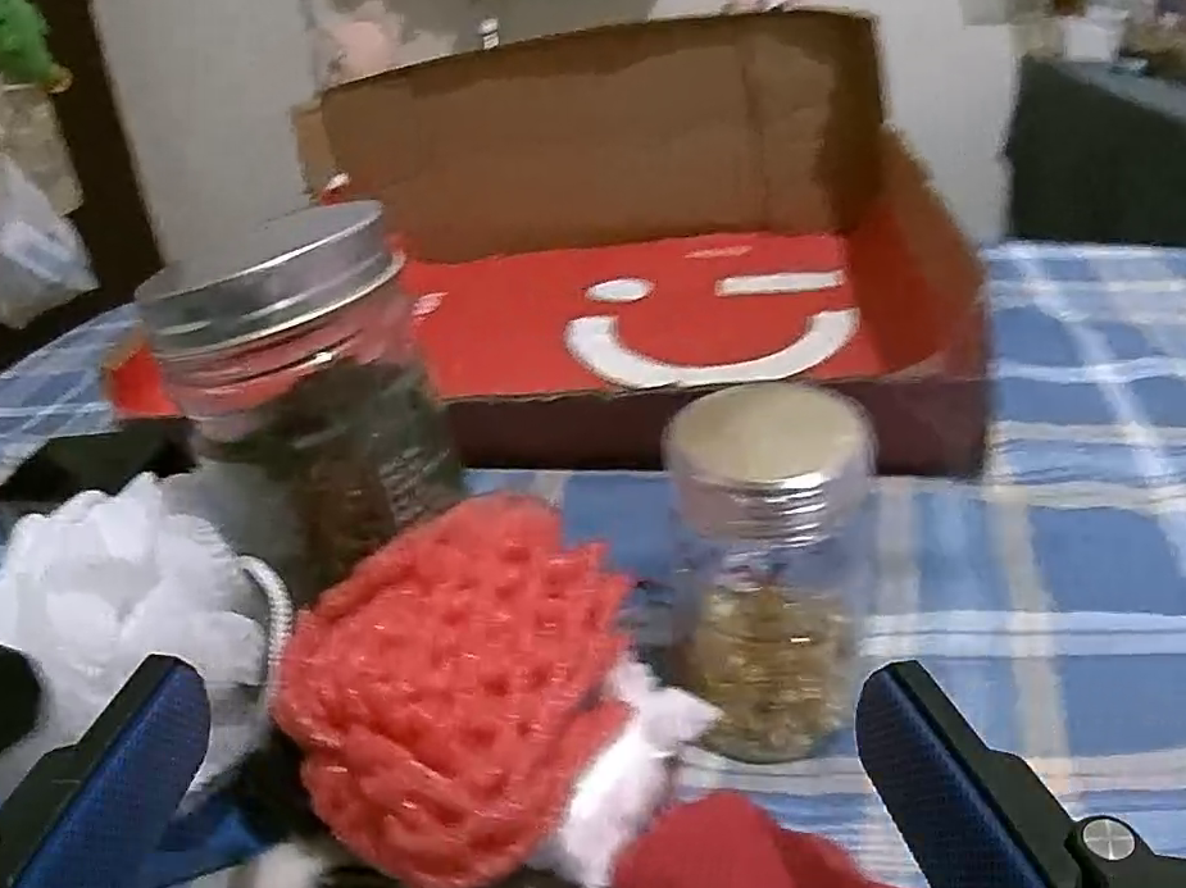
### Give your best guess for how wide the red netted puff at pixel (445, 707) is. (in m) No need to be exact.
Approximately 0.05 metres

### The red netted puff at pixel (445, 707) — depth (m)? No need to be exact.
Approximately 0.12 metres

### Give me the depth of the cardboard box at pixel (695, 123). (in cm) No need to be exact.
Approximately 43 centimetres

